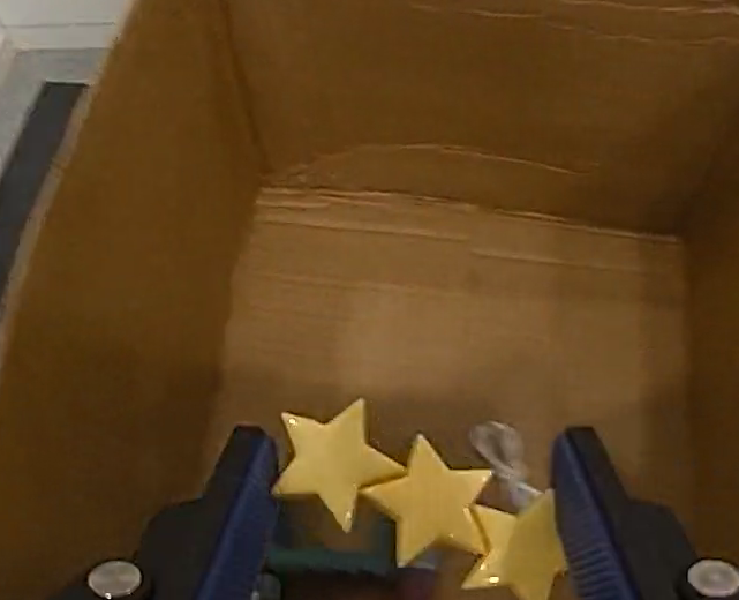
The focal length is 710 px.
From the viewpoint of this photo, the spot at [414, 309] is 38.5 cm away.
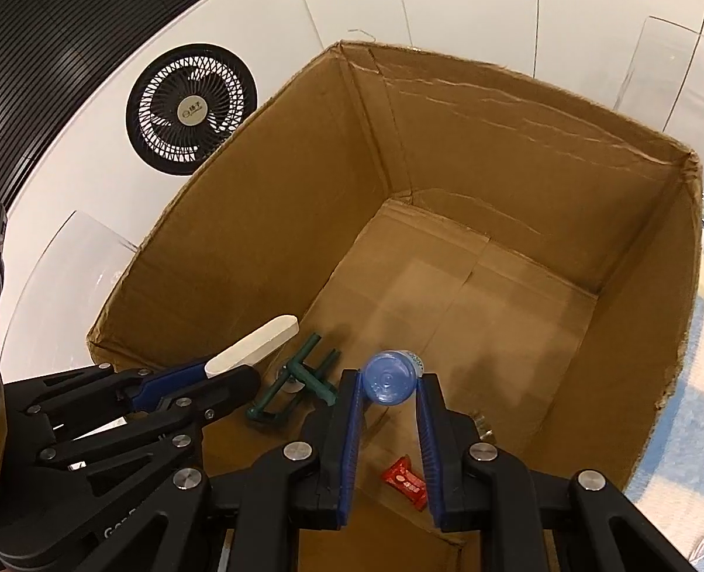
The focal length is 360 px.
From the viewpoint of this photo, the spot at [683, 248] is 11.6 cm away.
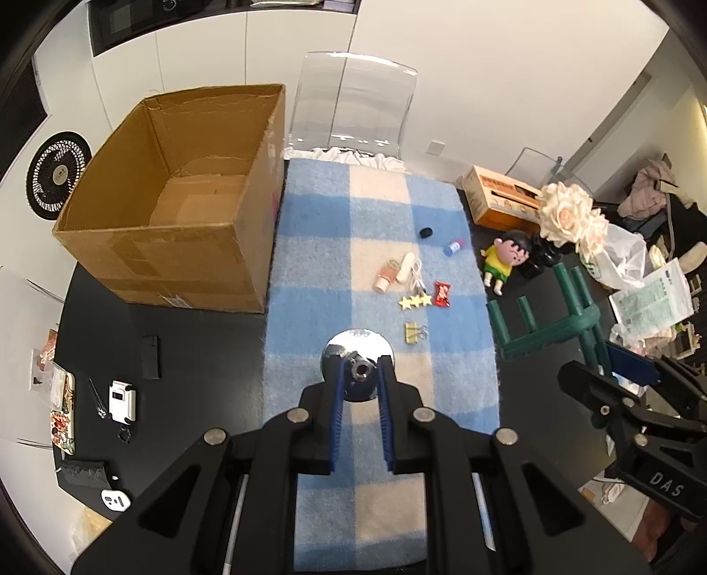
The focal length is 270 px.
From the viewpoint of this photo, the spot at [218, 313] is 36.9 cm away.
